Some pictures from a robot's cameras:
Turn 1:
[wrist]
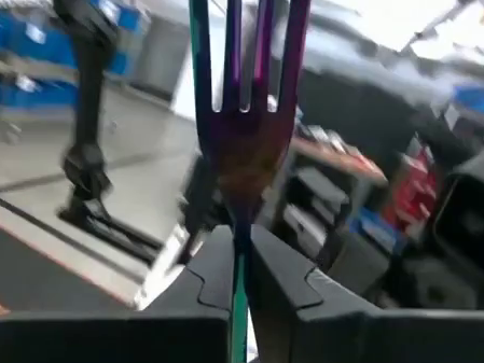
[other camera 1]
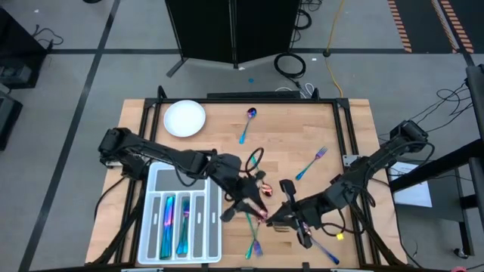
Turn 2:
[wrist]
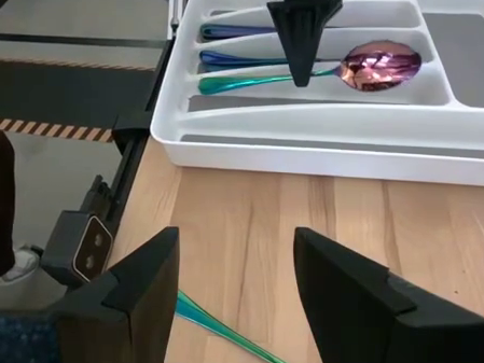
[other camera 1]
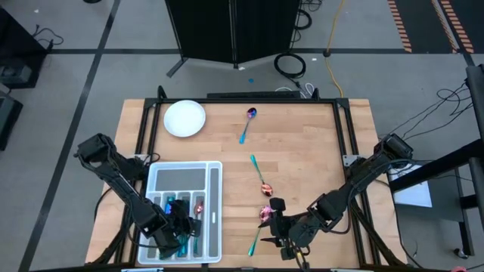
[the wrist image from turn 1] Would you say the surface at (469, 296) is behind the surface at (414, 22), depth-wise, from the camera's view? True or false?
False
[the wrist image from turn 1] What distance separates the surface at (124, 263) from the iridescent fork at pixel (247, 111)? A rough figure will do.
2.1 m
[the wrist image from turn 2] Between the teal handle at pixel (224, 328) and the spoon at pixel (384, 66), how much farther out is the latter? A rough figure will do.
0.1 m
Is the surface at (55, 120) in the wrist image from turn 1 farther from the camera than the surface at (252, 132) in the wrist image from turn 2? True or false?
True
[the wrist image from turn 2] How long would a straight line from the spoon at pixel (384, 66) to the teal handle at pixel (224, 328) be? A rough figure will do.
0.3 m
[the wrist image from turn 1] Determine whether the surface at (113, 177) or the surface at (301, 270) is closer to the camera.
The surface at (301, 270)
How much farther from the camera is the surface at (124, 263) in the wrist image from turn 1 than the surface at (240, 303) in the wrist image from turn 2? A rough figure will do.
1.8 m
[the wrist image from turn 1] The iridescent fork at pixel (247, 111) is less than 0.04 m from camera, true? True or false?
False
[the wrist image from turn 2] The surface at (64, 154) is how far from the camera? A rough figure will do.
1.4 m
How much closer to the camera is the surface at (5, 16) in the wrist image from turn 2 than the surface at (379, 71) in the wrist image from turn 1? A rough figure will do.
1.5 m
